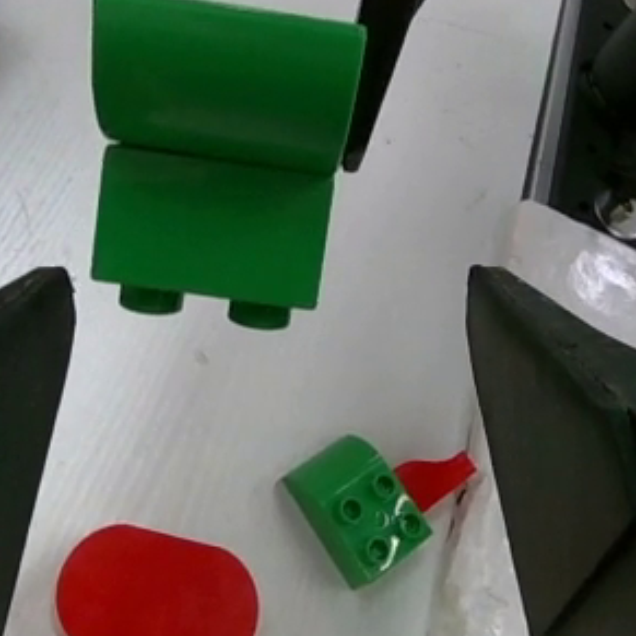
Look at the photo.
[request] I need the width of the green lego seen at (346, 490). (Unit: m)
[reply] Approximately 0.036 m.
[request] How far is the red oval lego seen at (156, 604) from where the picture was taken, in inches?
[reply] Roughly 10.3 in.
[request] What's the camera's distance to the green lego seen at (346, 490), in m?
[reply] I'd say 0.308 m.
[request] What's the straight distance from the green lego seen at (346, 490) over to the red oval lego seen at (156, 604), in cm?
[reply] 7.9 cm or so.
